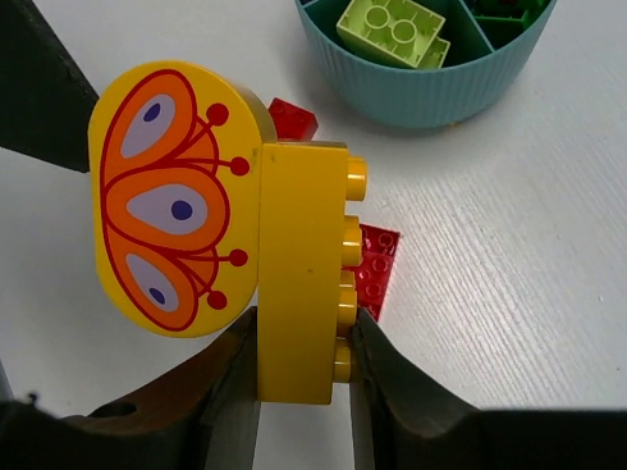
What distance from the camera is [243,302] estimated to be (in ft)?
0.390

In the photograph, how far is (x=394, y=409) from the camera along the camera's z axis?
7.4cm

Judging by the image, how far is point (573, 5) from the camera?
34.9 cm

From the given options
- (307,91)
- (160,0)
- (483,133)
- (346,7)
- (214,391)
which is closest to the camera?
(214,391)

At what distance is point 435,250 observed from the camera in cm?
32.8

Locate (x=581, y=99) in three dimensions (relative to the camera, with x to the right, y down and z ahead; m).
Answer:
(0.180, -0.091, 0.334)

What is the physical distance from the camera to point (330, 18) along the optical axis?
28.5 cm

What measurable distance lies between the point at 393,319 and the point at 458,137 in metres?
0.131

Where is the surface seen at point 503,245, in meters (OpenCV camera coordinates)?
(0.124, 0.007, 0.321)

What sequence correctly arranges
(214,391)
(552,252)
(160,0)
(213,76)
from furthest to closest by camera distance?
1. (160,0)
2. (552,252)
3. (213,76)
4. (214,391)

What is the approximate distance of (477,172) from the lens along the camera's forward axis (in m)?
0.335

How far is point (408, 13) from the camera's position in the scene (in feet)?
0.880

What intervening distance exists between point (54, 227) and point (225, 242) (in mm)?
312

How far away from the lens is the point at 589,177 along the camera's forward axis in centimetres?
32.2

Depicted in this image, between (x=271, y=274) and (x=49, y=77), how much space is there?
0.241ft

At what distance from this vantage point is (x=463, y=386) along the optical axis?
304 millimetres

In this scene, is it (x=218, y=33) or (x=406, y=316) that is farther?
(x=218, y=33)

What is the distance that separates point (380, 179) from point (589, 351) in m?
0.172

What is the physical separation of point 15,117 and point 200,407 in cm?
9.7

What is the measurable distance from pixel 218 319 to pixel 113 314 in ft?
0.865

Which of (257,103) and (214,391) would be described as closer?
(214,391)

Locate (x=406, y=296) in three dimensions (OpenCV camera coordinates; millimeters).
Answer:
(61, 40, 324)

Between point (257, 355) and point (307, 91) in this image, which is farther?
point (307, 91)
